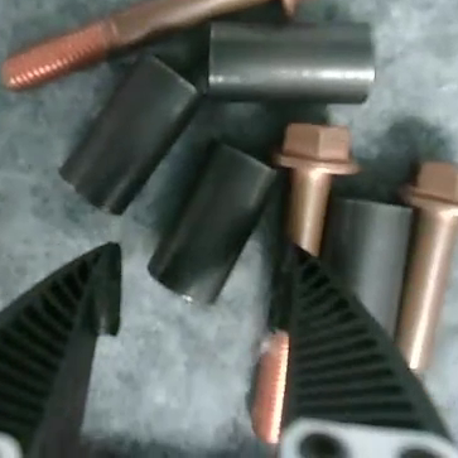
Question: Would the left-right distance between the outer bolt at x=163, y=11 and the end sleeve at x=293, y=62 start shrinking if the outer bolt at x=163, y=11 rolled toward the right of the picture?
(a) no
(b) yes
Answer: (b)

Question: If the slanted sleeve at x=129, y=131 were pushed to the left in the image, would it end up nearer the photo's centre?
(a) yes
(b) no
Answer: (b)

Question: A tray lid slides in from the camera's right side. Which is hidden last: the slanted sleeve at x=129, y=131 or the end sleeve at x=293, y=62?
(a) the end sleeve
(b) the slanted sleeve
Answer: (b)

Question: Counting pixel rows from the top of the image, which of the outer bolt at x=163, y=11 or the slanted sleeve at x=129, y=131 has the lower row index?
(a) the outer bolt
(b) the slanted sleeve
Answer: (a)

